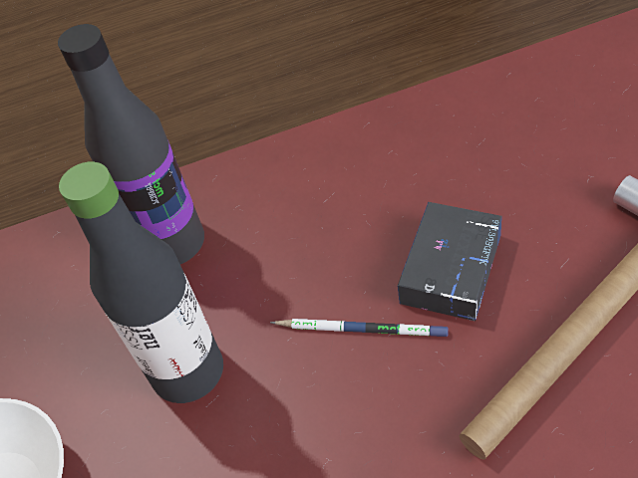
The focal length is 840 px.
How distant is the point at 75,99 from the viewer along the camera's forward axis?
2058mm

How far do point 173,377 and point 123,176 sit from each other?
0.522ft

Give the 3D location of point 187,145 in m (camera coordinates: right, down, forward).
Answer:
(-0.295, -0.210, 1.908)

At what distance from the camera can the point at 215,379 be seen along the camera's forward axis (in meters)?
0.667

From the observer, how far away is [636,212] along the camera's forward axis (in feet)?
2.299

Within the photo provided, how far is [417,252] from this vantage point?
2.252ft

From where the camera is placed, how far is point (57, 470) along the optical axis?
619 millimetres

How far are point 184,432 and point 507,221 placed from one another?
1.061 feet

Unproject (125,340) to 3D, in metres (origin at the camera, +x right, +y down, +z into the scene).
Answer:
(-0.136, 0.071, 0.599)

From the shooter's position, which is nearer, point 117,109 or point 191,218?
point 117,109

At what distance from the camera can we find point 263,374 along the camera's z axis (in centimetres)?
67.0

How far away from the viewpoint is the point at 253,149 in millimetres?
823

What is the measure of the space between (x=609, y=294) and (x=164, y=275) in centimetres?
33.6

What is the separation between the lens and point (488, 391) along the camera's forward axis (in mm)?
633

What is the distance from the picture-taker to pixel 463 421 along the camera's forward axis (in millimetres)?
622

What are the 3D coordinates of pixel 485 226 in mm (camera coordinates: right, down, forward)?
(139, -10, 693)

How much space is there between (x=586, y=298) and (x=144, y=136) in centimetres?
36.3

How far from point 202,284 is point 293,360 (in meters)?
0.115

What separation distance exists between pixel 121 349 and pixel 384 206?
25.9 centimetres
